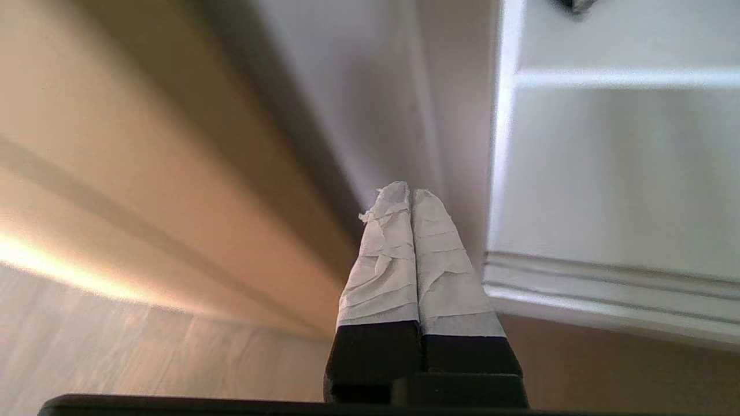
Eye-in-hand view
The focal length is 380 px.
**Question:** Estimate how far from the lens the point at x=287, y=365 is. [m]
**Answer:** roughly 0.80 m

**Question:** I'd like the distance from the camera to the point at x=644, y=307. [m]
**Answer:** roughly 0.66 m

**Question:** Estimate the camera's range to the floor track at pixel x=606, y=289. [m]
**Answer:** roughly 0.68 m

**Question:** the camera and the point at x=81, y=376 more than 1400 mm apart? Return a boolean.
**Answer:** false

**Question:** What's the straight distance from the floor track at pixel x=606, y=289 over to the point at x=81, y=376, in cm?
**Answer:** roughly 116 cm

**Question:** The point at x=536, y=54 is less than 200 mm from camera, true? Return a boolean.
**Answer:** false

